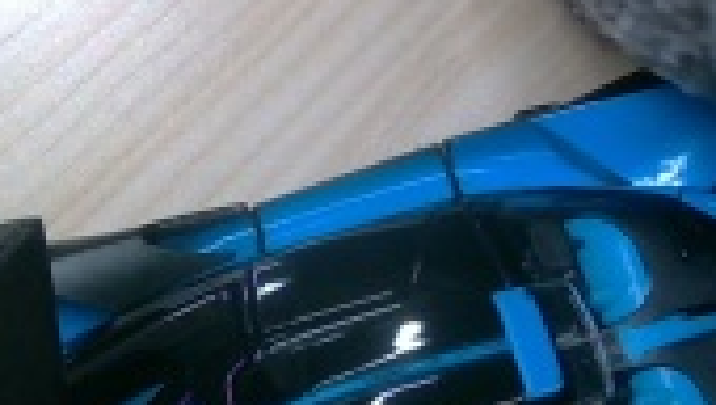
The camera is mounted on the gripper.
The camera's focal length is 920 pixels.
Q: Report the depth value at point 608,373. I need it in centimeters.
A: roughly 9.6 cm
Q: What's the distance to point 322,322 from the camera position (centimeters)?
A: roughly 10.2 cm
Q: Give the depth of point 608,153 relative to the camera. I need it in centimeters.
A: roughly 11.1 cm
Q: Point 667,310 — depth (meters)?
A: roughly 0.100 m
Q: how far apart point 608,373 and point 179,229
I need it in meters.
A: roughly 0.054 m
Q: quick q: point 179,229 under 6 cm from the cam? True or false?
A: false
